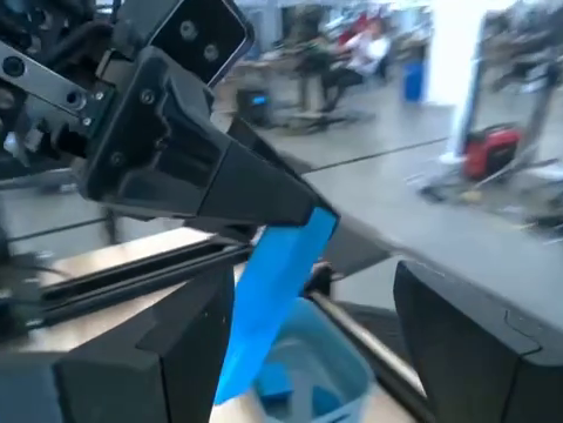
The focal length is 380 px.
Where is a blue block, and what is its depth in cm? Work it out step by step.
Location: (273, 387)
Opposite edges: (272, 363), (275, 401)
Size in the image = sqrt((275 - 272)^2 + (401 - 363)^2) = 38 px
Actual size ≈ 4.1 cm
Distance from the camera = focal length * actual size / size in the image = 380 * 4.1 / 38 = 41.0 cm
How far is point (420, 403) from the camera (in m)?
0.381
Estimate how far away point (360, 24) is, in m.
4.489
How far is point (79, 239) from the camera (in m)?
2.266
